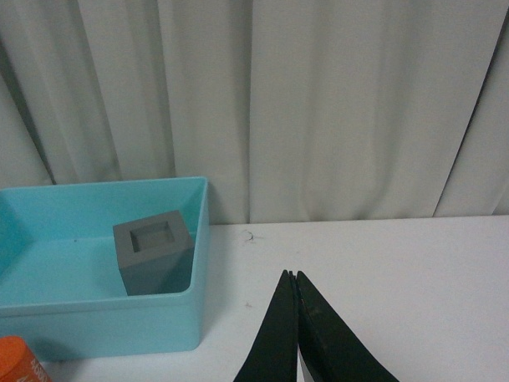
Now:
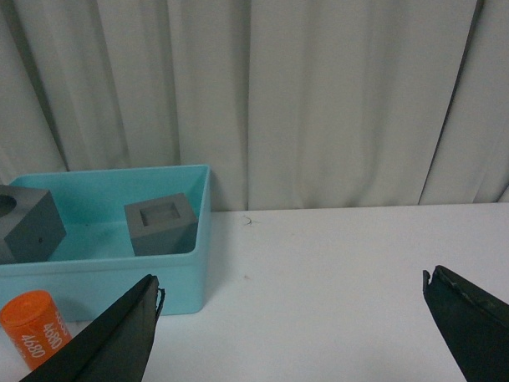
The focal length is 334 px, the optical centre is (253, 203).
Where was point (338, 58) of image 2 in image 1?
[351, 61]
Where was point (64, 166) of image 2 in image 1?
[49, 178]
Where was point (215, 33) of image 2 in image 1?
[212, 33]
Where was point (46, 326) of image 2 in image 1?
[19, 380]
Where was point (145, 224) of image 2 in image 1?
[136, 249]
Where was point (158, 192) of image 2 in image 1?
[151, 206]
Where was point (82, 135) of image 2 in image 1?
[66, 146]
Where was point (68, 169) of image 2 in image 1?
[53, 181]
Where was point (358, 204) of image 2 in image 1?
[368, 216]
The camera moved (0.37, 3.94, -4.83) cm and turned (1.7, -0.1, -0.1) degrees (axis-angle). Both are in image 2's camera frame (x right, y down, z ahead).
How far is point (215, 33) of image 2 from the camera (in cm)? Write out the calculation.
Match in image 1: (212, 33)
Lens distortion: small
Corrected for the turn = (212, 33) rotated by (-1.7, 0.1, 0.1) degrees = (213, 45)
Shift in y = 45 - 33 = 12 px
Pixels from centre = 45 - 203 = -158 px
Depth = (focal length * move down - pixels from centre * move ahead) / shift = (334 * 3.94 - (-158) * (-4.83)) / 12 = (1315.96 - 763.14) / 12 = 552.82 / 12 = 46.1 cm
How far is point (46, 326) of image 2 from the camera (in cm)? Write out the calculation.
Match in image 1: (19, 380)
Lens distortion: small
Corrected for the turn = (19, 380) rotated by (-1.7, 0.1, 0.1) degrees = (16, 392)
Shift in y = 392 - 326 = 66 px
Pixels from centre = 392 - 203 = 189 px
Depth = (focal length * move down - pixels from centre * move ahead) / shift = (334 * 3.94 - 189 * (-4.83)) / 66 = (1315.96 - (-912.87)) / 66 = 2228.83 / 66 = 33.8 cm
